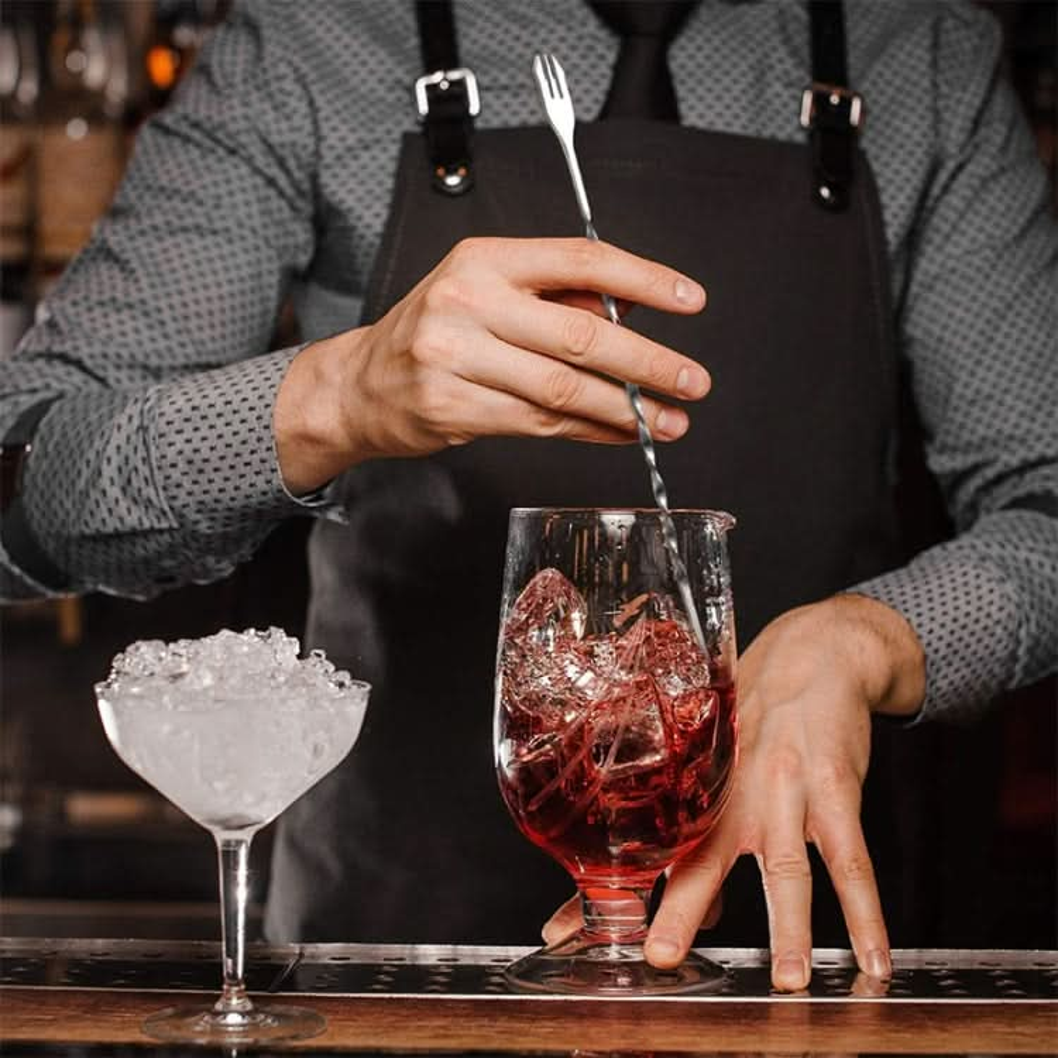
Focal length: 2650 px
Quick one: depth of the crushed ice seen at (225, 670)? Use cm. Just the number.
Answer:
94
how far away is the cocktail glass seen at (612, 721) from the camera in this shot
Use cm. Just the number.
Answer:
97
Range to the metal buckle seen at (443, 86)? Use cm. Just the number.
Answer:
139
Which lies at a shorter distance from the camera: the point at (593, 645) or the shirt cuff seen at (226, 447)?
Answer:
point at (593, 645)
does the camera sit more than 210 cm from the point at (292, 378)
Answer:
no
